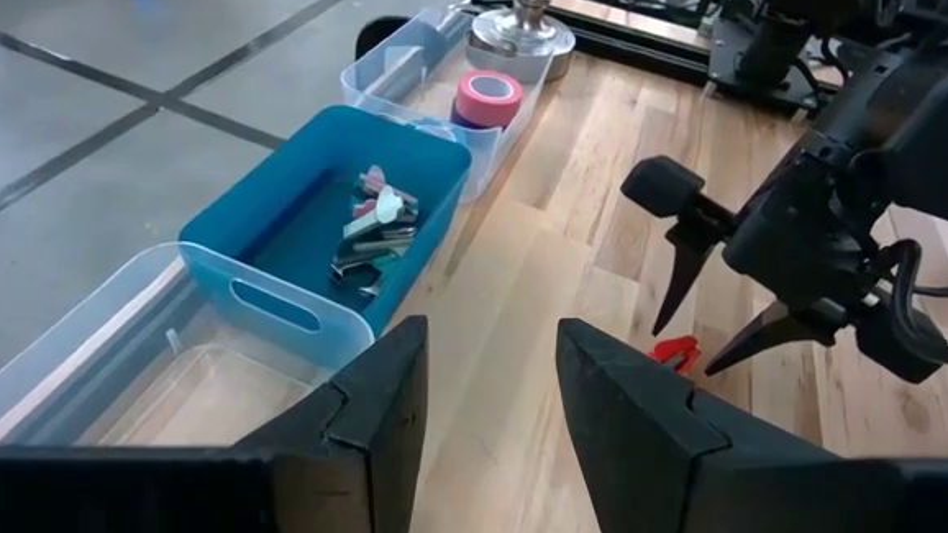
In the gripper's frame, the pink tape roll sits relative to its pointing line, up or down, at 3 cm up.
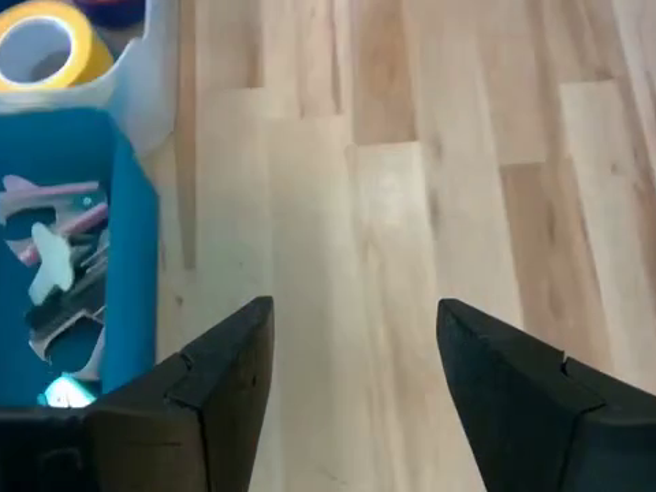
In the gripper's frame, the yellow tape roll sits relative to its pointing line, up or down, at 8 cm up.
